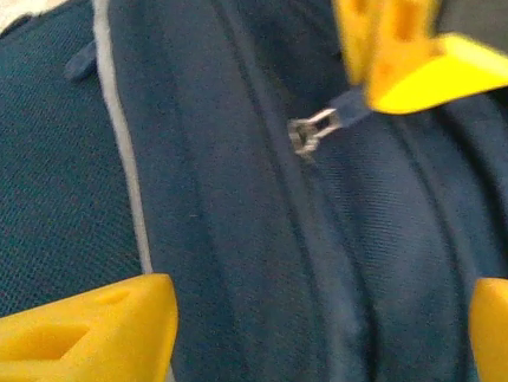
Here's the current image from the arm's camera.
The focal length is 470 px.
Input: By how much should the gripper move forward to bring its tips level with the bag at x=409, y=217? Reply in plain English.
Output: The remaining forward travel before the fingers are even with the bag is 43 millimeters.
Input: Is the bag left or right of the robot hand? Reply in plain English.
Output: The bag is positioned to the gripper's right.
